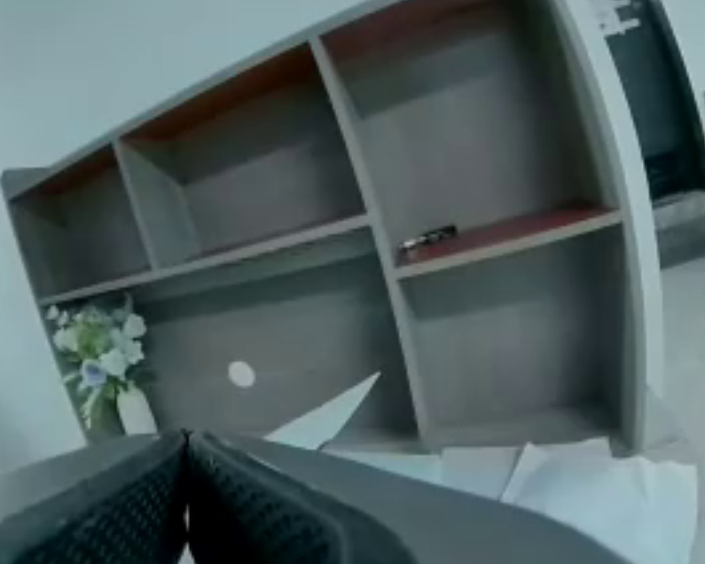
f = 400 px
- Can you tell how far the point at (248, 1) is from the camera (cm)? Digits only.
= 50.8
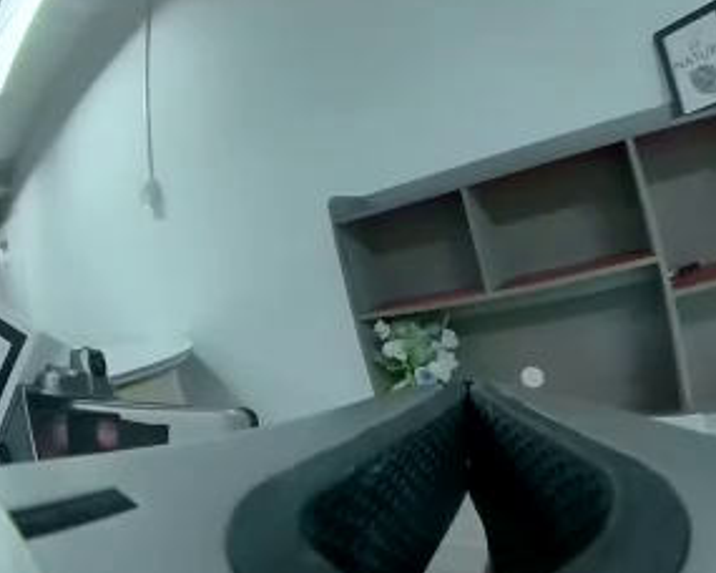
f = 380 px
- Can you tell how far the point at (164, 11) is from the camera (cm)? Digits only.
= 141.7
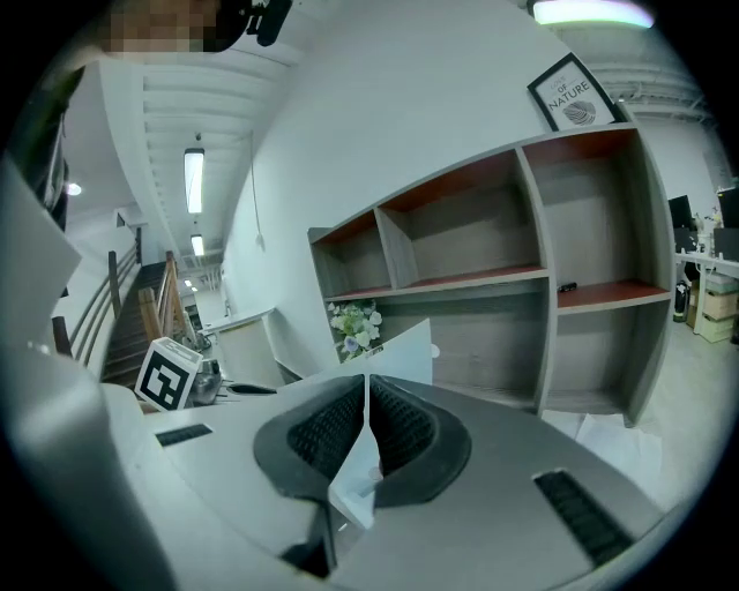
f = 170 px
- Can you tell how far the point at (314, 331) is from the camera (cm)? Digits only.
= 100.5
